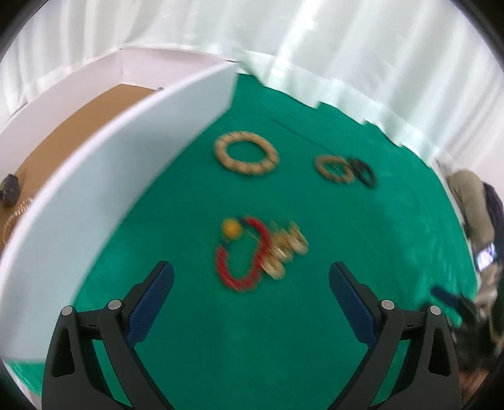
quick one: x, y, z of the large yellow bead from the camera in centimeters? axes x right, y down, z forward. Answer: (-1.9, 2.0, 19.5)
